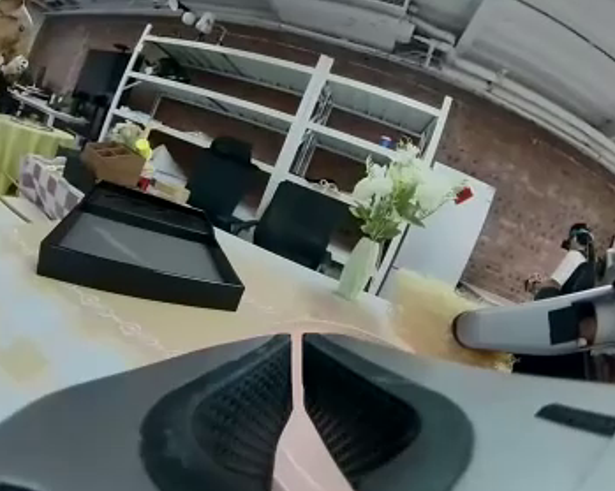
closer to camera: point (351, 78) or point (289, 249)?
point (289, 249)
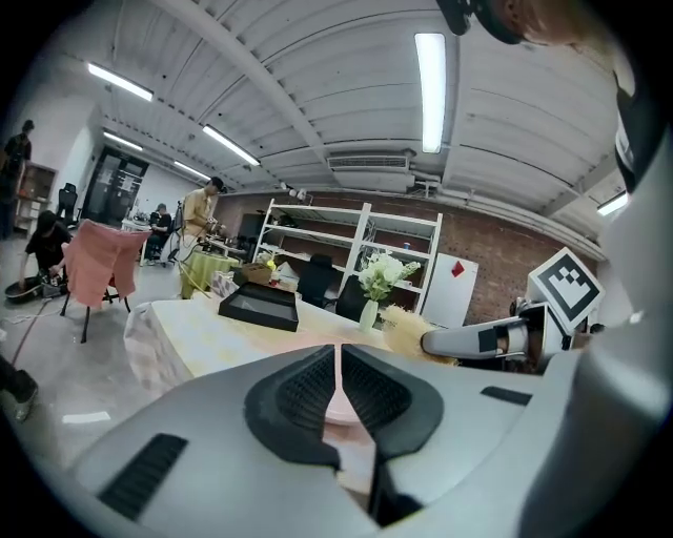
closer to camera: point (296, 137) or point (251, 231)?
point (296, 137)
